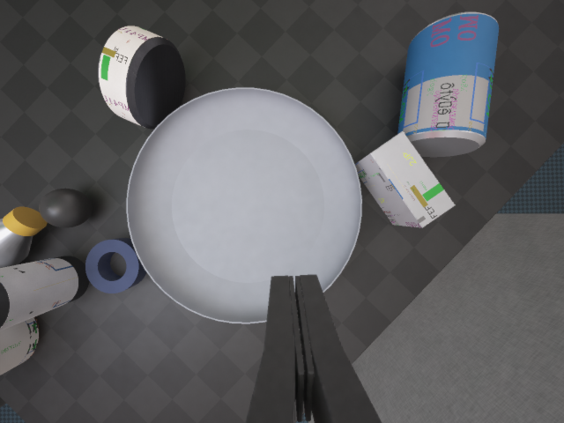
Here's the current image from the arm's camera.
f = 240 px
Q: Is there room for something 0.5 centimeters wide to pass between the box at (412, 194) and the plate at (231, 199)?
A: Yep
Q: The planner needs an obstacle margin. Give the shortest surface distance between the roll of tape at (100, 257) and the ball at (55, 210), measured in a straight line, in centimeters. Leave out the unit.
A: 2.9
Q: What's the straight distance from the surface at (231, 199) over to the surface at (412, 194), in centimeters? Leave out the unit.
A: 18.6
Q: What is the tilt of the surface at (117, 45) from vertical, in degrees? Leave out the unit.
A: 81
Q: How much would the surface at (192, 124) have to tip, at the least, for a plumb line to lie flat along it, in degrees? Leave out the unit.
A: 59
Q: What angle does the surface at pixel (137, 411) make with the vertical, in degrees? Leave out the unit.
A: 90
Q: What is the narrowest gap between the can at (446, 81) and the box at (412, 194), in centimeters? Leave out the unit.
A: 0.6
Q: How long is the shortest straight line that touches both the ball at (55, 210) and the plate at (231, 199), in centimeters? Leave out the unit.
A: 5.2
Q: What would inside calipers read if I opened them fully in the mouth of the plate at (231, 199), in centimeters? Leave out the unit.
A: 24.0
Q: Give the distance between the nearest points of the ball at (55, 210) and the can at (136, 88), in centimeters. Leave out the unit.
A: 9.6
